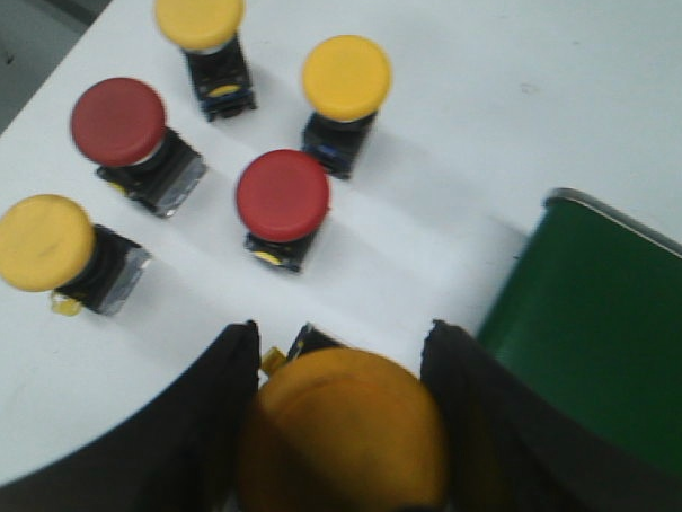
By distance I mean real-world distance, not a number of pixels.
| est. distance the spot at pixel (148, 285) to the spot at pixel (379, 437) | 0.21 m |
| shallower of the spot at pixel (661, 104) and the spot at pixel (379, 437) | the spot at pixel (379, 437) |
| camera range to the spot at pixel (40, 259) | 0.21 m |
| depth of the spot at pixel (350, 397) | 0.10 m |
